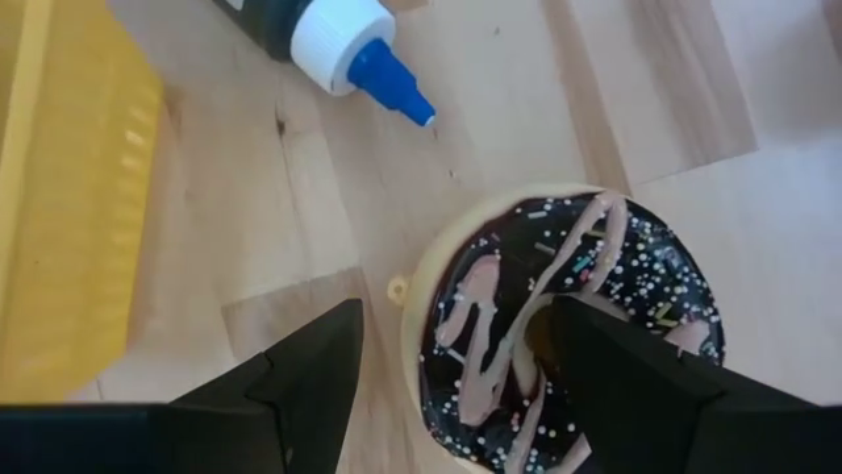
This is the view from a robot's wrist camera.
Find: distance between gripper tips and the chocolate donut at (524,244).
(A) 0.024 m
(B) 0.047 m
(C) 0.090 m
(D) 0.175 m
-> A
